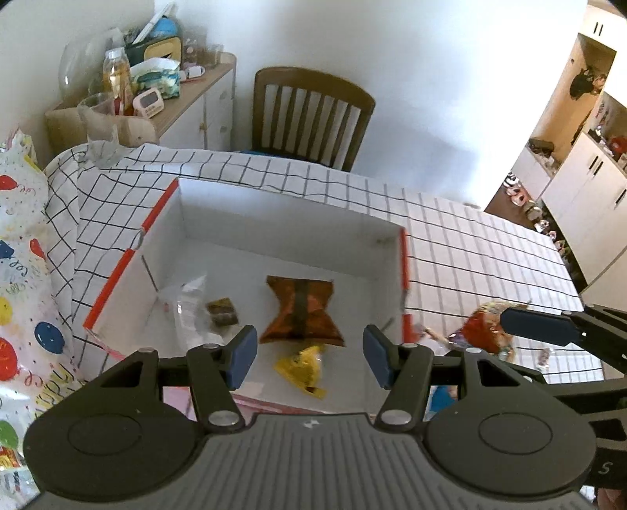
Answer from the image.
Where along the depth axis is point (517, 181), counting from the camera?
224.1 cm.

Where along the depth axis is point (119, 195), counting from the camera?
41.5 cm.

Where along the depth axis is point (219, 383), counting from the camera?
7.3 cm.

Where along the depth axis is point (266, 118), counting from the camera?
103.6 cm.

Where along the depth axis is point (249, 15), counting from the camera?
73.1 cm.

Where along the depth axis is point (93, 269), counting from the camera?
32.5 cm.

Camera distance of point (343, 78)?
86.3 cm.

